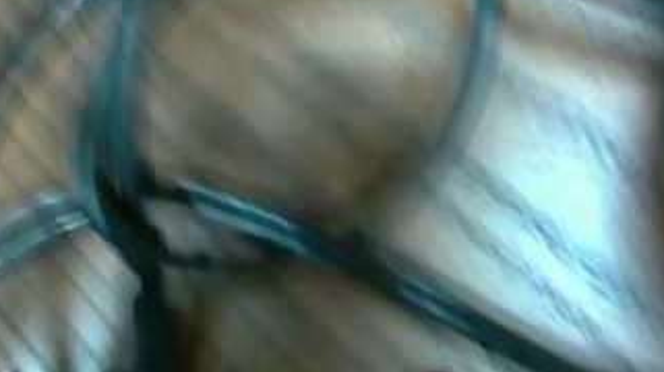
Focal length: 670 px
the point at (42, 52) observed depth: 0.11 m.
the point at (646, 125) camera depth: 0.11 m.
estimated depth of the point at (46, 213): 0.11 m.
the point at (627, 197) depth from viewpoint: 0.11 m.
